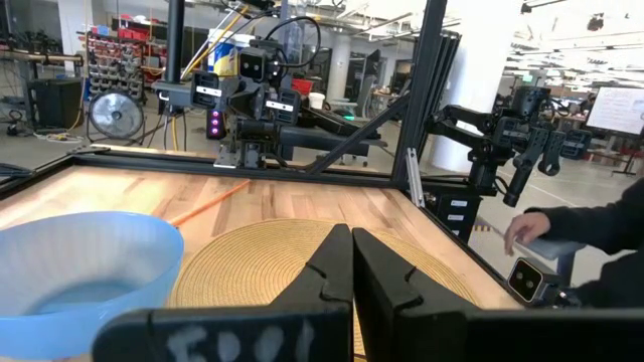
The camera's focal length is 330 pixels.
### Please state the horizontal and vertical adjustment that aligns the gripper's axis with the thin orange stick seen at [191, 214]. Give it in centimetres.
left: 17.9 centimetres, down: 12.1 centimetres

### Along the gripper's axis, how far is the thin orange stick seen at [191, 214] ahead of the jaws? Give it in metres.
0.275 metres

